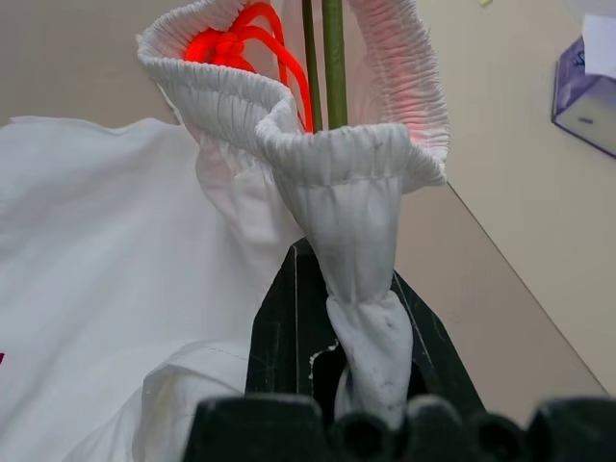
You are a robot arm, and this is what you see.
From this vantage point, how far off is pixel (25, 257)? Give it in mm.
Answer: It's 205 mm away.
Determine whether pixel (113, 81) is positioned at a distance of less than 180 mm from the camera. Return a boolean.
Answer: false
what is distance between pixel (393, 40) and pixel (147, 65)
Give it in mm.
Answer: Around 64 mm.
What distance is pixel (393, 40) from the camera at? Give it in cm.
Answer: It's 10 cm away.
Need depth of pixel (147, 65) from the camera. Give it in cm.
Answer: It's about 10 cm away.
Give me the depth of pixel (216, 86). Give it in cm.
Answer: 9 cm or so.
